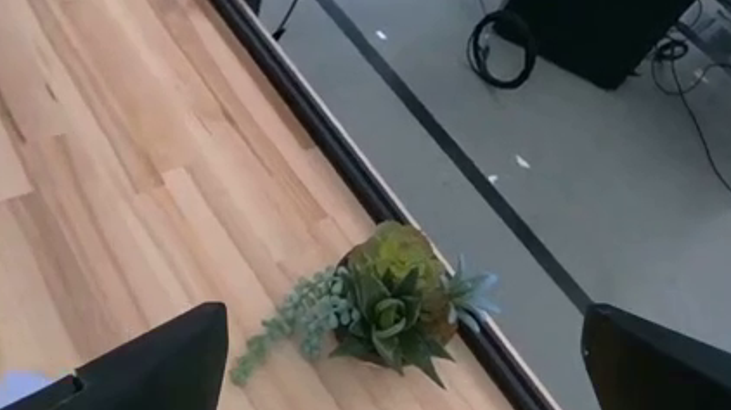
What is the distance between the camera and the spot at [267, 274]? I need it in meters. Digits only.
0.473
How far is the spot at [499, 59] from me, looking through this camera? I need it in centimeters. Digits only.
228.0
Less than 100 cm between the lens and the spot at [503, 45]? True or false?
False.
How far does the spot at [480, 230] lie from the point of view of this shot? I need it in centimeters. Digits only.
176.4
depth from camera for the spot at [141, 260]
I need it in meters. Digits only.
0.441
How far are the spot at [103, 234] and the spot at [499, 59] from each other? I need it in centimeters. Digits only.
207.1
